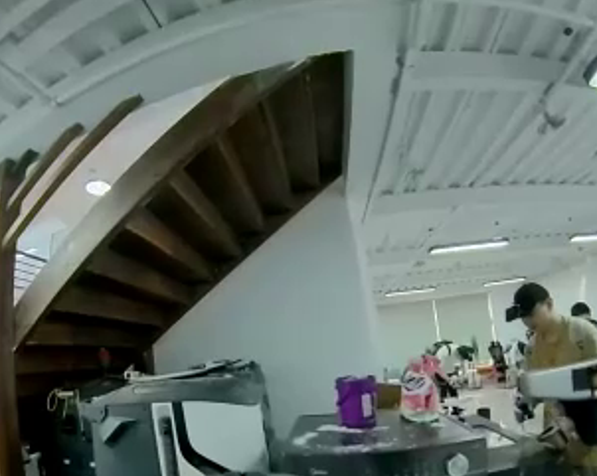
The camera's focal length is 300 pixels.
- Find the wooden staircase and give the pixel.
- x=28, y=315
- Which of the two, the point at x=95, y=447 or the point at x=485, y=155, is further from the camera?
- the point at x=485, y=155
